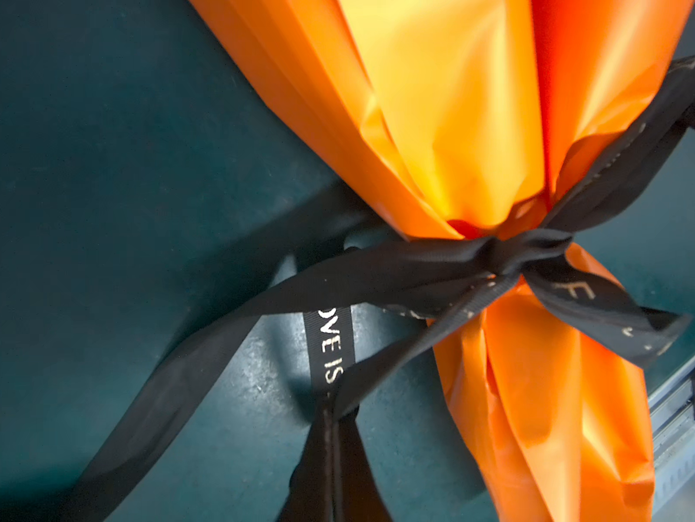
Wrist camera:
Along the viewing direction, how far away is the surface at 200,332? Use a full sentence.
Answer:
The range from the camera to the surface at 200,332 is 123 millimetres.
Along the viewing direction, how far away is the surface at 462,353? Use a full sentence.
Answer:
The range from the camera to the surface at 462,353 is 117 millimetres.
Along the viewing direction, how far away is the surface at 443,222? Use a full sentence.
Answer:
The range from the camera to the surface at 443,222 is 95 millimetres.
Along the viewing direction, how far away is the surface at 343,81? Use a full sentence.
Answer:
The range from the camera to the surface at 343,81 is 71 millimetres.
